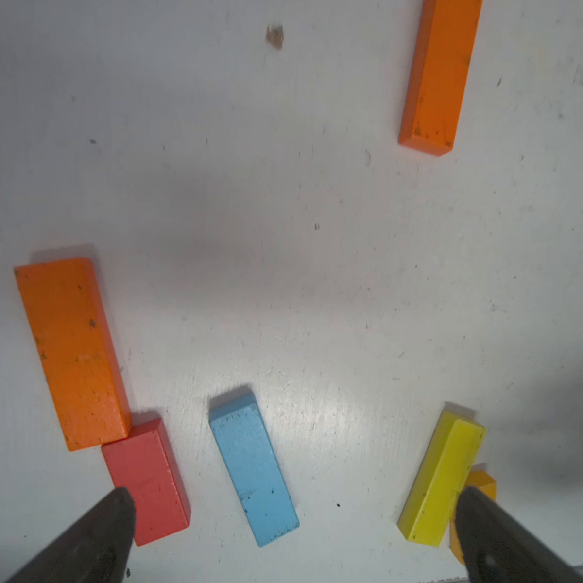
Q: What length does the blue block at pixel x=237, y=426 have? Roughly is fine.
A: 9 centimetres
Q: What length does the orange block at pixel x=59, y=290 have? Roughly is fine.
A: 9 centimetres
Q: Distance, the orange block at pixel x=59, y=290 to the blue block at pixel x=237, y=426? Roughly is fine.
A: 11 centimetres
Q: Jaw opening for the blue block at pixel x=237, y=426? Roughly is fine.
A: 3 centimetres
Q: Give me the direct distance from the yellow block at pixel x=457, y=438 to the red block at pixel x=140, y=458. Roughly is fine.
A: 21 centimetres
